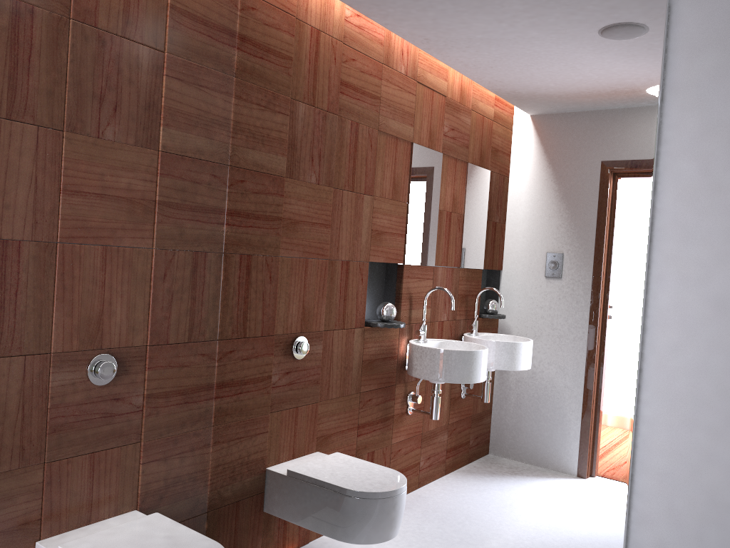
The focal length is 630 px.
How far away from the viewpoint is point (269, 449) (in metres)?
2.14

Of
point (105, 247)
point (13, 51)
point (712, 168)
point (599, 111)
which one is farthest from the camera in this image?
point (105, 247)

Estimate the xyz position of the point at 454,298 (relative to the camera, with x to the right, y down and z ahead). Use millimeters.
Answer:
(247, 68, 1746)

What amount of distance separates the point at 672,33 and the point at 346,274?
107 cm

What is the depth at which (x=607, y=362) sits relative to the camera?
1.50 m

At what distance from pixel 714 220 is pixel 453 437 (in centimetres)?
85

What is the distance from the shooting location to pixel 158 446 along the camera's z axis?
2125 millimetres

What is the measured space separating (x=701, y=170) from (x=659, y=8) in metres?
0.39

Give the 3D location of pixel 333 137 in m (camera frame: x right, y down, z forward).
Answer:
(-0.10, -0.43, 2.01)

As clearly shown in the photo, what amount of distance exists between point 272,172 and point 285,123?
0.56ft

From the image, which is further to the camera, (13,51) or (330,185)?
(330,185)

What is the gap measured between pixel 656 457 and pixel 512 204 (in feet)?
2.29

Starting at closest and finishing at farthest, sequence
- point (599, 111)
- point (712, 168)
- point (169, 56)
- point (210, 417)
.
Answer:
point (712, 168)
point (599, 111)
point (169, 56)
point (210, 417)

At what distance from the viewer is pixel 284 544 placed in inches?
82.5

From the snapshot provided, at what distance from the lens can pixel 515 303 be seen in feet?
5.39

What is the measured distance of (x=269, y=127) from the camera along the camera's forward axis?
85.6 inches

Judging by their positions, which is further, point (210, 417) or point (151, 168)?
point (210, 417)

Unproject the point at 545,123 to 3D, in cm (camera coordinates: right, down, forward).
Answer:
(46, -38, 161)

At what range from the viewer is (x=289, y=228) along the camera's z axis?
2.11 metres

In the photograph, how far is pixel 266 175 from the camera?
2180 mm

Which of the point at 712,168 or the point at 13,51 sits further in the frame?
the point at 13,51

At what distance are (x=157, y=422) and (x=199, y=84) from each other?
115cm

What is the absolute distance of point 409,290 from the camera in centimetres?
183
